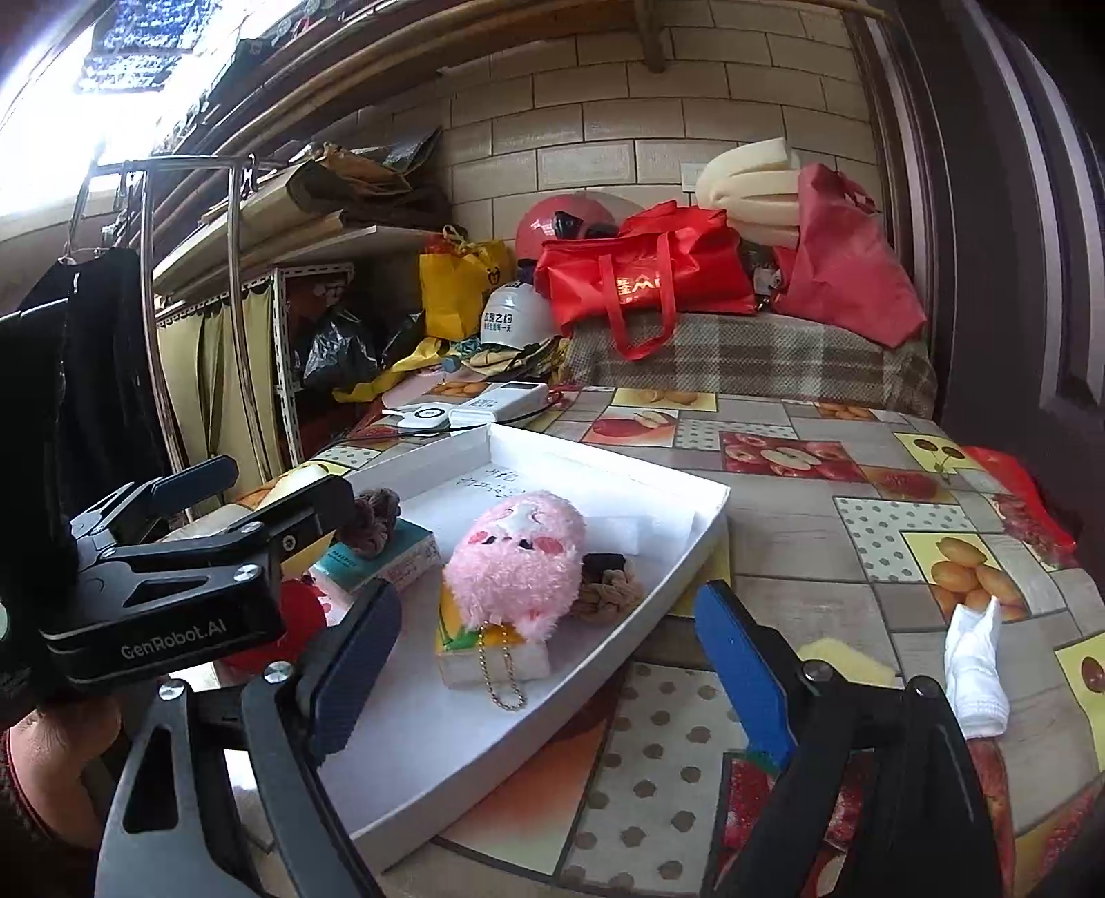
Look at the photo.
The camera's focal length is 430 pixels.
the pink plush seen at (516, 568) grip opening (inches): 2.2
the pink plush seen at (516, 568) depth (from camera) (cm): 16.9
